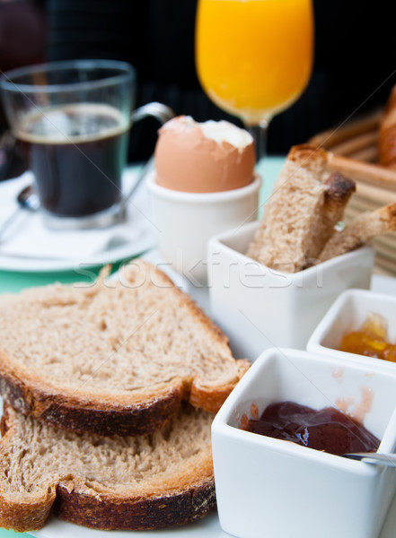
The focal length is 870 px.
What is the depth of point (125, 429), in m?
0.323
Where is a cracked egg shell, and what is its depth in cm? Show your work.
Location: (204, 156)
Endpoints: (154, 153), (255, 160)
Span in pixels = √((255 - 154)² + (160 - 153)²) = 101 px
Real span ≈ 4.5 cm
Distance from the camera = focal length · real span / span in pixels = 870 · 4.5 / 101 = 38.8 cm
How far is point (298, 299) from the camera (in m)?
0.342
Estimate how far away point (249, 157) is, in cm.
39.3
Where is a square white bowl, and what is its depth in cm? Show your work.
Location: (274, 293)
Endpoints: (211, 299), (369, 286)
Span in pixels = √((369 - 211)² + (299 - 286)²) = 159 px
Real span ≈ 6.5 cm
Distance from the camera = focal length · real span / span in pixels = 870 · 6.5 / 159 = 35.6 cm
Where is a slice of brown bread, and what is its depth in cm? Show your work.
Location: (300, 212)
Endpoints: (275, 268), (326, 152)
Span in pixels = √((326 - 275)² + (268 - 152)²) = 127 px
Real span ≈ 5.2 cm
Distance from the camera = focal length · real span / span in pixels = 870 · 5.2 / 127 = 35.6 cm
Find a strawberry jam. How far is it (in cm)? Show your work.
Location: (313, 429)
Endpoints: (245, 421), (378, 441)
Span in pixels = √((378 - 245)² + (441 - 421)²) = 134 px
Real span ≈ 4.6 cm
Distance from the camera = focal length · real span / span in pixels = 870 · 4.6 / 134 = 29.9 cm
